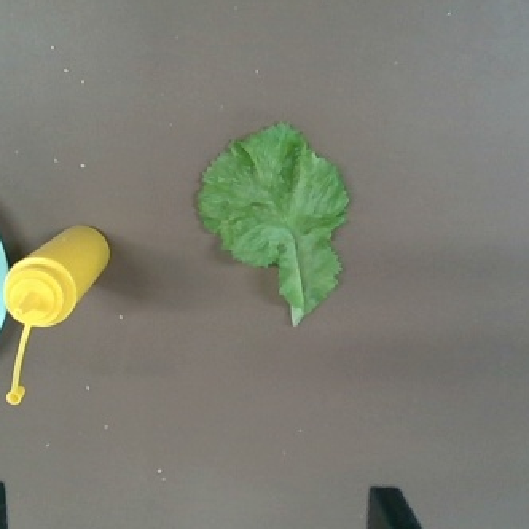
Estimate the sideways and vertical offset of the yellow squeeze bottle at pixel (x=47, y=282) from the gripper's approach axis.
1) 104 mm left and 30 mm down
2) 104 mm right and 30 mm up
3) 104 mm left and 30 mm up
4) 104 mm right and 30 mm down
3)
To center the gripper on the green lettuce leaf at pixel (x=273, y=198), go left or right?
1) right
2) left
1)
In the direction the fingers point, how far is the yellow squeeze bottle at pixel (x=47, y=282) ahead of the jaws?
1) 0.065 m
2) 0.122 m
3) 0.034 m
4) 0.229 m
4)
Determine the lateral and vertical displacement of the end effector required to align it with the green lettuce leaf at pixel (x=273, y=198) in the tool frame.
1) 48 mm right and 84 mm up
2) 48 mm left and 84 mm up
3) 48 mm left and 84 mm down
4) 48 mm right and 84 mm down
1)
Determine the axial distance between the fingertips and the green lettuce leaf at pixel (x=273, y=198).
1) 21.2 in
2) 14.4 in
2)
